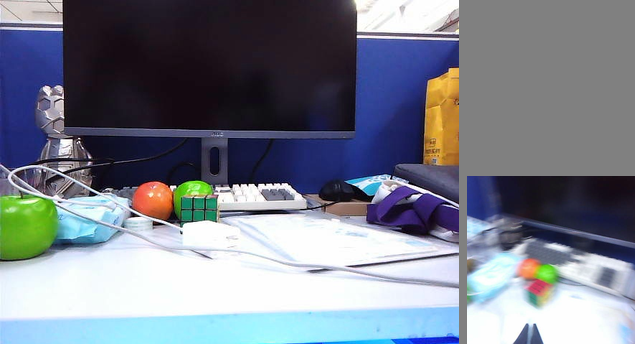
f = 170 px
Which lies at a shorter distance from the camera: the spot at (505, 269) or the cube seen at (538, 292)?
The cube seen at (538, 292)

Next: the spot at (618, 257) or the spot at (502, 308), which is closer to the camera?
The spot at (502, 308)

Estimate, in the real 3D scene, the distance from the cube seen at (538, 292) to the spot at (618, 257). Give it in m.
0.334 m

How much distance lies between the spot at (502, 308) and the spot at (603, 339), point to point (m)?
0.290 m

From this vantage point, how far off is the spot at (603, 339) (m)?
0.411 m

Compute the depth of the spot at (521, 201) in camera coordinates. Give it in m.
0.547 m

